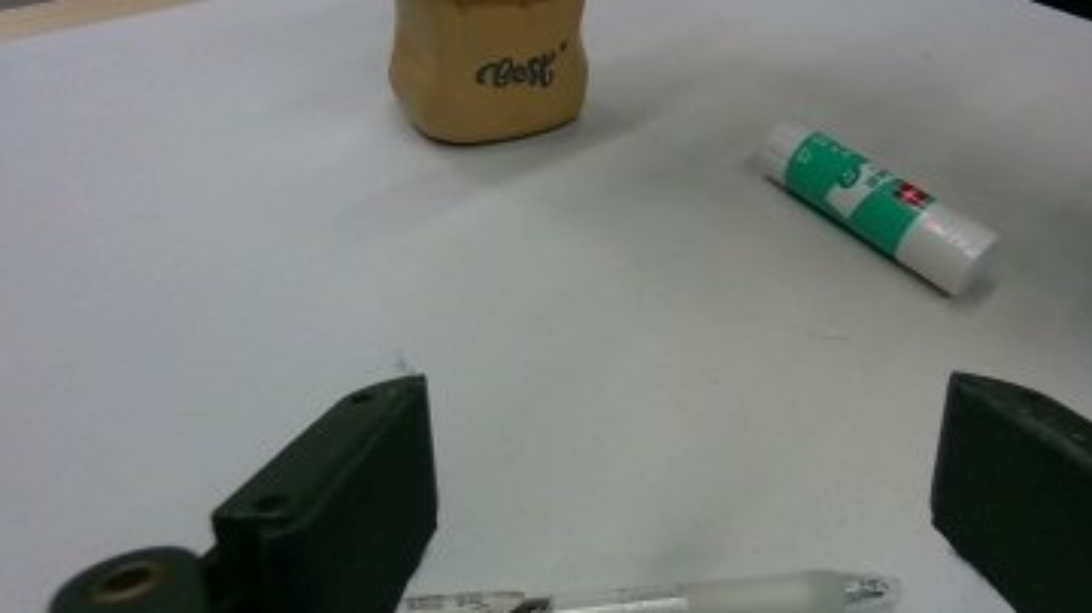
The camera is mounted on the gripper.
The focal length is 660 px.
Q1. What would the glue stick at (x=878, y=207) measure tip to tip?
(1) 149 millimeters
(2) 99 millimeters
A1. (2)

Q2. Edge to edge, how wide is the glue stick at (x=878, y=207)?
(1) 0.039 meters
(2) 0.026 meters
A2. (2)

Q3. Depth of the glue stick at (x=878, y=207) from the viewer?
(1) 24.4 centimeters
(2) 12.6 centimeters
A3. (1)

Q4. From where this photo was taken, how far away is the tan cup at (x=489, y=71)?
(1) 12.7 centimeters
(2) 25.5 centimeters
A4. (2)

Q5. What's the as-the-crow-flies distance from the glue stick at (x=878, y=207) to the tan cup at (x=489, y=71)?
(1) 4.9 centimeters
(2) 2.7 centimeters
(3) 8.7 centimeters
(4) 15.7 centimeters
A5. (4)

